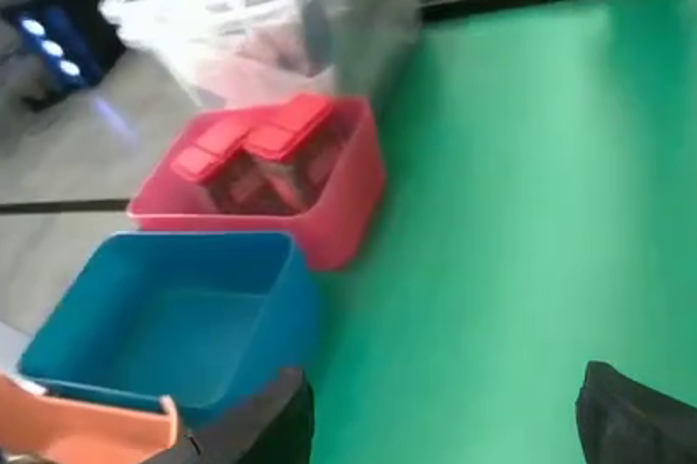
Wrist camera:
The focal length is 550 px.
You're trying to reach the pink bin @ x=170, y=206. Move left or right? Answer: The pink bin @ x=170, y=206? left.
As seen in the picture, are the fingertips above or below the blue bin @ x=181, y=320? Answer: In the picture, the fingertips are below the blue bin @ x=181, y=320.
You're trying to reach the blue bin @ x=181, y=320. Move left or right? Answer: The blue bin @ x=181, y=320? left.
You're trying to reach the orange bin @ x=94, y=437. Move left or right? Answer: The orange bin @ x=94, y=437? left.
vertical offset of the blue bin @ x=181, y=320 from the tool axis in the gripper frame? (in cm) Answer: Go 11.7 cm down.
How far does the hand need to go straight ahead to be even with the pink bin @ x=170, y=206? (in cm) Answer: About 36.3 cm along the axis.
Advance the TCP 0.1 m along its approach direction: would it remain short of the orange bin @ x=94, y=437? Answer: yep
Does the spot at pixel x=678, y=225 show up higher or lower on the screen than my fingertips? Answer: In the 2D image, the spot at pixel x=678, y=225 appears higher than the fingertips.
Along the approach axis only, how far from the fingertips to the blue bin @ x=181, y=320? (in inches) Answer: The blue bin @ x=181, y=320 is 12.7 in ahead.
